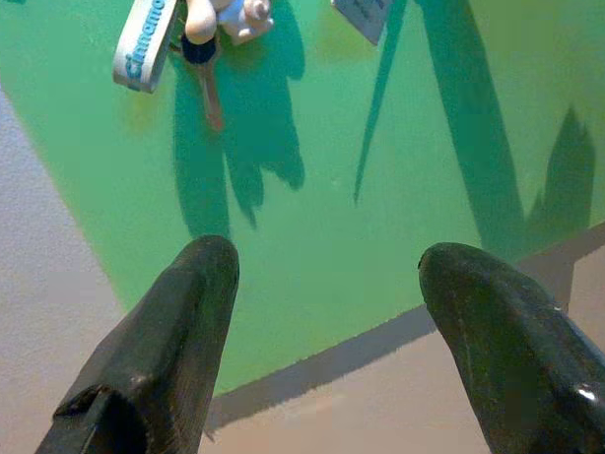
So which is further, the light-blue strap located at (144, 37) or the point at (514, 78)? point at (514, 78)
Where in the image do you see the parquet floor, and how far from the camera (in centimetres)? can't see any parquet floor
